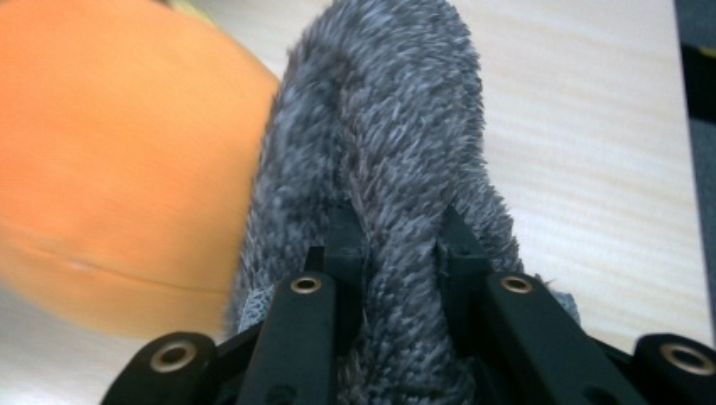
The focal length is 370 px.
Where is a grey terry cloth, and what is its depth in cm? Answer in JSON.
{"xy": [374, 137], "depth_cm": 8.4}
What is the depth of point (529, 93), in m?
0.249
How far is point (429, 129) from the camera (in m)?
0.085
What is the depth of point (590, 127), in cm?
23.7
